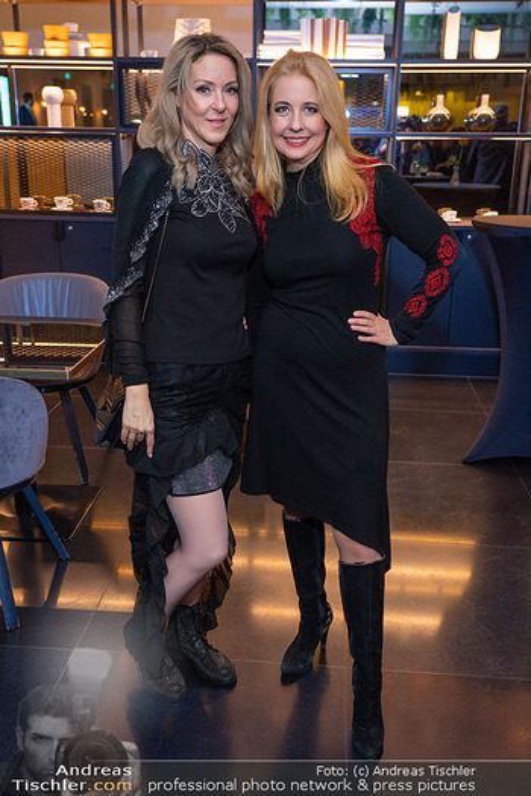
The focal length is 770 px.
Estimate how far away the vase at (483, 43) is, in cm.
475.3
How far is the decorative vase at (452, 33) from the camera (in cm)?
475.5
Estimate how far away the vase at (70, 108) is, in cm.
529.9
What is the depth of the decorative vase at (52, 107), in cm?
511.3
